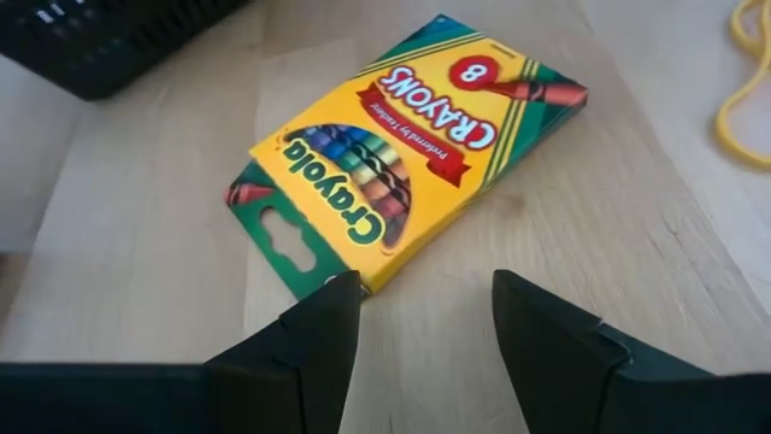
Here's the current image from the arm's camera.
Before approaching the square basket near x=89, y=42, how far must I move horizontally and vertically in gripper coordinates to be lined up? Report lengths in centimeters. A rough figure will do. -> 15 to the left, 7 up
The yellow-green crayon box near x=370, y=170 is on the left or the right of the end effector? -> left
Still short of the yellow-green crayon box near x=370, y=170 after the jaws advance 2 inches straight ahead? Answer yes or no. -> no
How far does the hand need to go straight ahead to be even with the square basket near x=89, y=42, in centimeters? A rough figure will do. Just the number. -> 11
